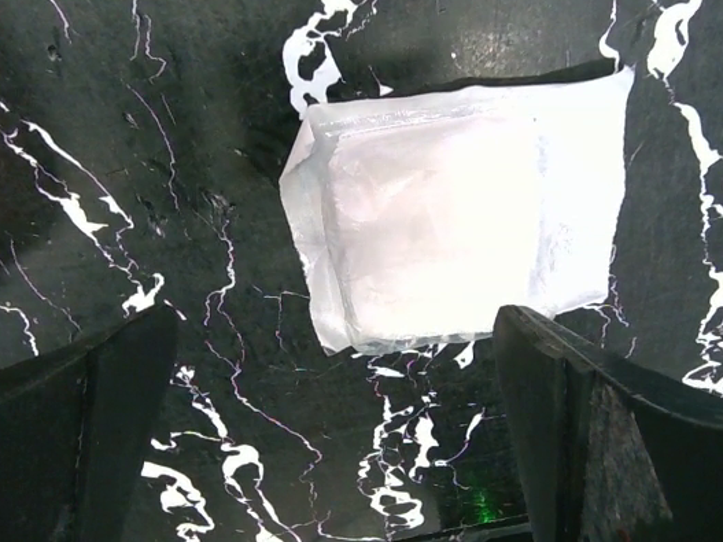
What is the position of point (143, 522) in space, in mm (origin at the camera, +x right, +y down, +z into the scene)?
(-115, 132, 286)

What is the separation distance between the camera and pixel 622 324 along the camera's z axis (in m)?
0.222

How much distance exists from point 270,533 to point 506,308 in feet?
0.743

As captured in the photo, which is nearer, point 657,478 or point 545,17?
point 657,478

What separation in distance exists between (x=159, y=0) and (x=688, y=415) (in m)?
0.152

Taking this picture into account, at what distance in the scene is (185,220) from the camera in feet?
0.598

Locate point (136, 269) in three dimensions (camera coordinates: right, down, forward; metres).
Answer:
(-0.080, -0.001, 0.193)

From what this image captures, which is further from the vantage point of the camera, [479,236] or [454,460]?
[454,460]

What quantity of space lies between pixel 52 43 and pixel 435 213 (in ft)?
0.406

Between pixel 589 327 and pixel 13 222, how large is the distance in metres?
0.218

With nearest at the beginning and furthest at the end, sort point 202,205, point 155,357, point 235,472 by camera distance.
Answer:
1. point 155,357
2. point 202,205
3. point 235,472

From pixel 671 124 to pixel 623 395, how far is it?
0.128m

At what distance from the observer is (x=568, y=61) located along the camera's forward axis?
0.158 metres

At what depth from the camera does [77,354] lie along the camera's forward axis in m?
0.102

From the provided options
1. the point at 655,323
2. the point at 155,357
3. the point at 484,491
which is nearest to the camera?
the point at 155,357

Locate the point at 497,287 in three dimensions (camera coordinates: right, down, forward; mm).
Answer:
(49, 6, 196)

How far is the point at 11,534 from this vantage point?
0.078m

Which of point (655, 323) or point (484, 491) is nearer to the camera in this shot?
point (655, 323)

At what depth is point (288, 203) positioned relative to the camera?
0.575 feet

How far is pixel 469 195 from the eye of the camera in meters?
0.178

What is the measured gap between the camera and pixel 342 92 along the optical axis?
0.525ft

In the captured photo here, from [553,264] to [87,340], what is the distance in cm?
15.2

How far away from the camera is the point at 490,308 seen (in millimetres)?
197
